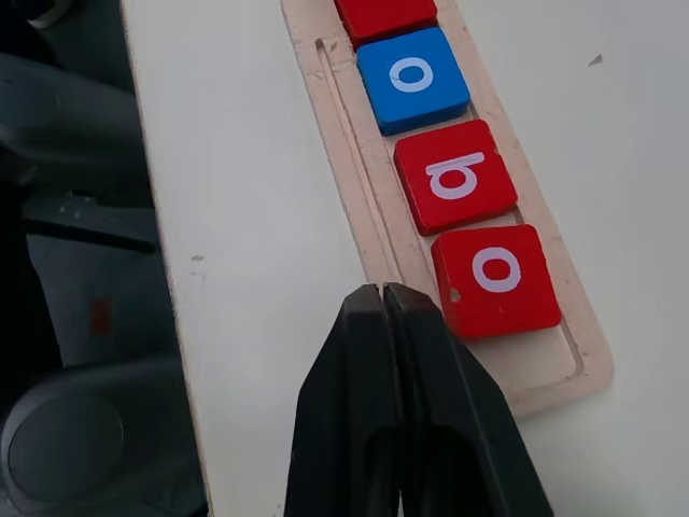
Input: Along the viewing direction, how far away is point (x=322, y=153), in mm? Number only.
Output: 147
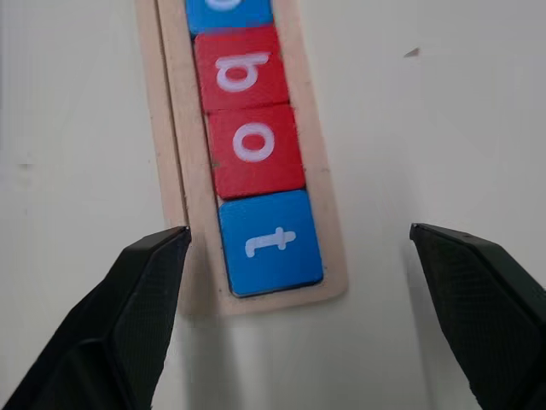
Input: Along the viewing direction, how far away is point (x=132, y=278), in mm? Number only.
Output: 67
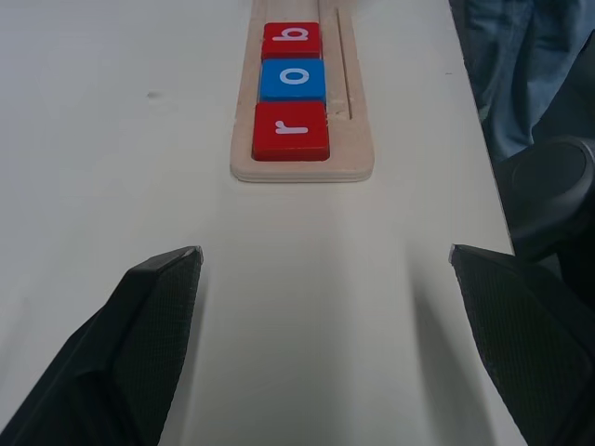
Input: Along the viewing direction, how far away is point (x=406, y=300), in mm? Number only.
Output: 122
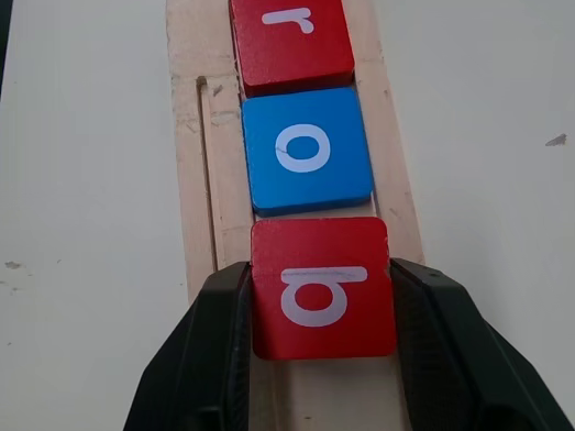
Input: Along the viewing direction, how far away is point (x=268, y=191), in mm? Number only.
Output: 113
